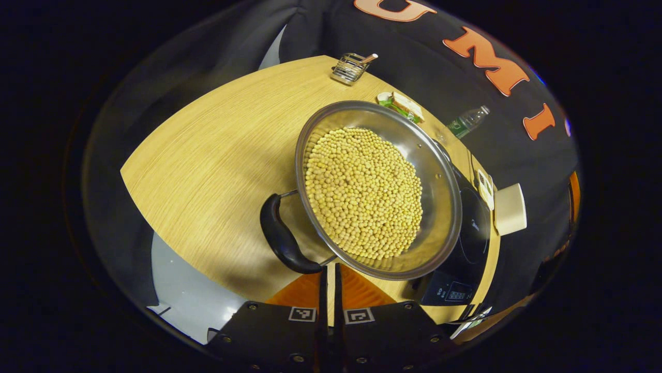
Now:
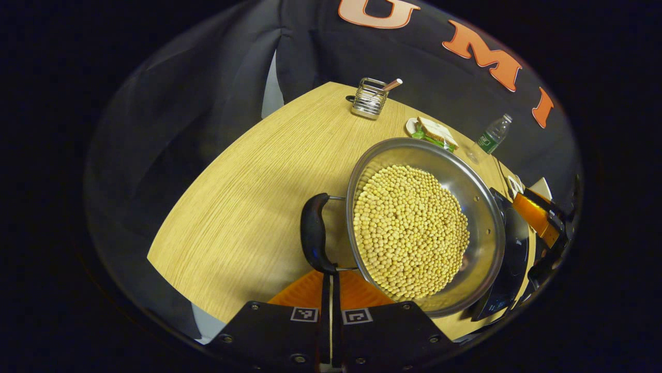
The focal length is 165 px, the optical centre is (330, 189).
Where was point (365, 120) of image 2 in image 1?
[340, 85]
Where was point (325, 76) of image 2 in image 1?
[323, 51]
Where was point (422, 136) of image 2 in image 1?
[388, 104]
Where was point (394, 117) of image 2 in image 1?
[370, 88]
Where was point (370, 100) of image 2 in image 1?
[350, 71]
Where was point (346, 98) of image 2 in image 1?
[331, 68]
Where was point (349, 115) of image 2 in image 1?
[327, 78]
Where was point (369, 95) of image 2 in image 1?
[350, 66]
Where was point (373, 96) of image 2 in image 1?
[353, 67]
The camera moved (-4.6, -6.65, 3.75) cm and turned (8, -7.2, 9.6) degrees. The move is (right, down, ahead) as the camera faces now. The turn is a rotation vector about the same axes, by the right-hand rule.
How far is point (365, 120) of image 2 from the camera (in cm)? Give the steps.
Match in image 1: (340, 85)
Lens distortion: too large to triangulate
Estimated depth ≈ 27.6 cm
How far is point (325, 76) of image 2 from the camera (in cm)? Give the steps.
Match in image 1: (323, 51)
Lens distortion: too large to triangulate
Estimated depth ≈ 45.1 cm
